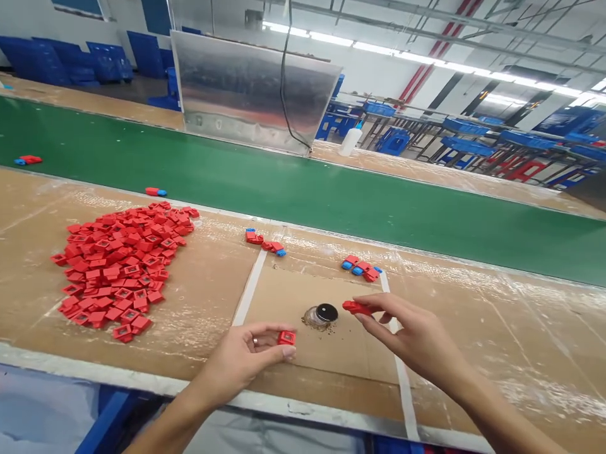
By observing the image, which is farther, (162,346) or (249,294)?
(249,294)

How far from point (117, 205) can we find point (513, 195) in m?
1.787

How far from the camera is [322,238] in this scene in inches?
20.52

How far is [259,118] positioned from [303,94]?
0.692ft

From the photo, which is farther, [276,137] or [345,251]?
[276,137]

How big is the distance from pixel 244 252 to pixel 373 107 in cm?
359.2

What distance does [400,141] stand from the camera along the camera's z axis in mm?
3919

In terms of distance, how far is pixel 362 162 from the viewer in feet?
3.590

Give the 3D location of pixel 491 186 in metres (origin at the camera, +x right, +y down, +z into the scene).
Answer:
(1.032, -0.294, 1.301)

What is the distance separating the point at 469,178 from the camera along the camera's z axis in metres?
1.339

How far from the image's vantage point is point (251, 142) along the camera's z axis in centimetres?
92.4

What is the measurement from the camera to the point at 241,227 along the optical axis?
0.474 metres

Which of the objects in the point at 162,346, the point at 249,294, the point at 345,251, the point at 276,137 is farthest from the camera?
the point at 276,137

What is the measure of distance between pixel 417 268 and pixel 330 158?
2.581 ft

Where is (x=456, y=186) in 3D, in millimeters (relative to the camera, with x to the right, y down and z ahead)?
(776, -278, 1181)

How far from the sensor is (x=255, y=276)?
0.373m

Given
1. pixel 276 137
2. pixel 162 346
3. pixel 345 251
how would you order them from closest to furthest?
pixel 162 346 → pixel 345 251 → pixel 276 137

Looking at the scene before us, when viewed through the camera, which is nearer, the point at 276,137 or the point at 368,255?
the point at 368,255

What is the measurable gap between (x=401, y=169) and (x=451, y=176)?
1.067 feet

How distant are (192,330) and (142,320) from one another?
0.240 feet

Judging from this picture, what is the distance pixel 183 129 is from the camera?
88.4 centimetres

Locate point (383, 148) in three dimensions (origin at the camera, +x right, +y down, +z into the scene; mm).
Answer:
(1308, -1732, 3656)

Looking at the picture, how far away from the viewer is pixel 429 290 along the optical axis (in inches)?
19.13
